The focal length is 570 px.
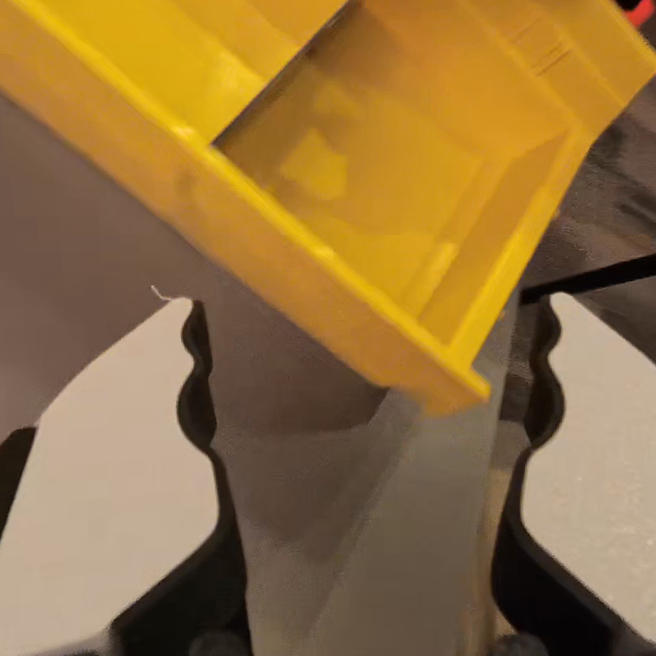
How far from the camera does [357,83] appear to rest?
33.3cm

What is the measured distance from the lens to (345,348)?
0.879 ft

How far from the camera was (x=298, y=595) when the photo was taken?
27.4 centimetres

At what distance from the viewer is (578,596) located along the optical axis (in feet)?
0.200

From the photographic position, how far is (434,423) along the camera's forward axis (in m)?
0.317

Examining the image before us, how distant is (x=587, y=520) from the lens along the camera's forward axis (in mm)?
70

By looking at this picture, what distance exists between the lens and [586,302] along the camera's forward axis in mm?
1317

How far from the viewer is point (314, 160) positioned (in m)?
0.314

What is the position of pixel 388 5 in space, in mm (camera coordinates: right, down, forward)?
(37, -184, 332)

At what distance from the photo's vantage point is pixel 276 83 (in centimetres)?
29.5
